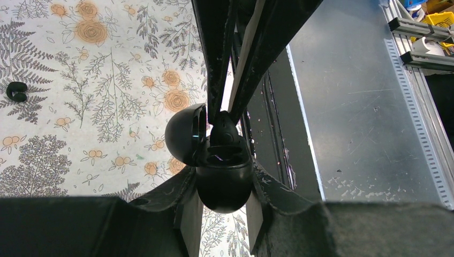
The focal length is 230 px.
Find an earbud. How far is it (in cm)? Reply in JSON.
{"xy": [16, 87], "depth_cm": 29.7}
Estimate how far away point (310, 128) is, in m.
0.455
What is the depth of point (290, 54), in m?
0.494
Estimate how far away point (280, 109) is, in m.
0.443
